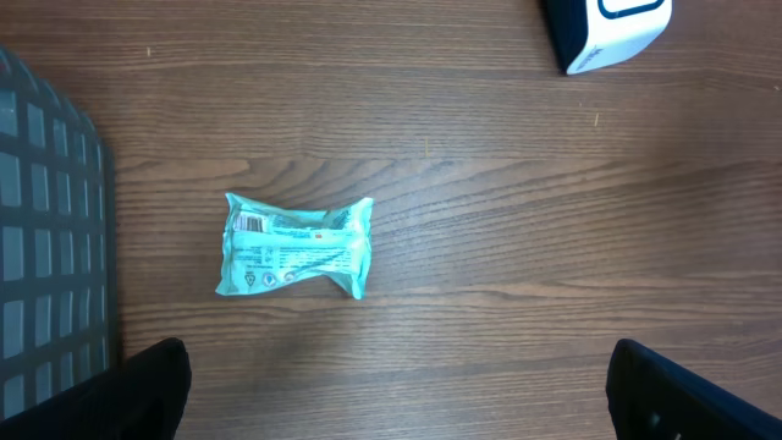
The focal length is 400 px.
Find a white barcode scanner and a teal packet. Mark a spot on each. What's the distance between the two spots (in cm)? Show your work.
White barcode scanner: at (604, 29), depth ~ 34.7 cm
Teal packet: at (286, 246), depth ~ 31.9 cm
Gap in the image plane ~ 33.1 cm
Depth gap = 34.7 - 31.9 = 2.8 cm
Straight-line distance = sqrt(gap in the image plane**2 + depth gap**2) = sqrt(33.1**2 + 2.8**2) = 33.2 cm
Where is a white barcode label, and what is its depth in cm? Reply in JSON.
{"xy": [248, 221], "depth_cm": 32.2}
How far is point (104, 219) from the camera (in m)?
0.299
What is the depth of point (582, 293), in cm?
39.0
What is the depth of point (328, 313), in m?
0.351
